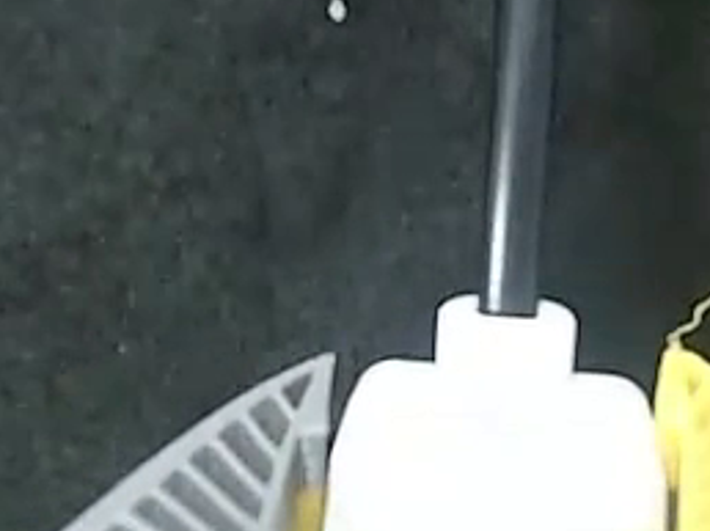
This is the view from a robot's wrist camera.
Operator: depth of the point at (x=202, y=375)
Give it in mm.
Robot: 145 millimeters.
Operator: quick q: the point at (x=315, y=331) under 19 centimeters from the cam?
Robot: Yes.
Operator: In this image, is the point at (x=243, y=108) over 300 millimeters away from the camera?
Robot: No.
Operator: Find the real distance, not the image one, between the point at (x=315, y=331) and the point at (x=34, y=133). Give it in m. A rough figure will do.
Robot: 0.04 meters.
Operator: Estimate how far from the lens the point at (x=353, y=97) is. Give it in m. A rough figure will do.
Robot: 0.14 meters.
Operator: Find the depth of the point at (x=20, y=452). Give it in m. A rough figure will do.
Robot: 0.15 meters.
